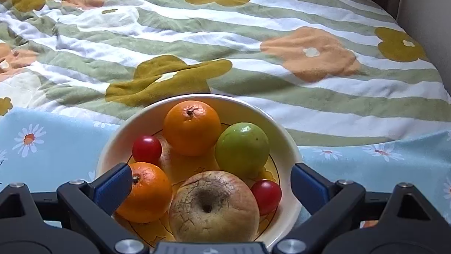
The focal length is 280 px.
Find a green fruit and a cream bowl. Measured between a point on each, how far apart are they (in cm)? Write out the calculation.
Green fruit: at (242, 149), depth ≈ 25.1 cm
Cream bowl: at (288, 142), depth ≈ 27.1 cm
Gap across the image ≈ 4.9 cm
Depth gap = 27.1 - 25.1 = 2.0 cm
Distance = √(gap across the image² + depth gap²) = √(4.9² + 2.0²) = 5.3 cm
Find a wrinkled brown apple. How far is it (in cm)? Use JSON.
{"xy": [214, 207], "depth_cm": 19.3}
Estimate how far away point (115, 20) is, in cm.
89.2
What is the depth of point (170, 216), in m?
0.203
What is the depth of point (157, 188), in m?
0.225
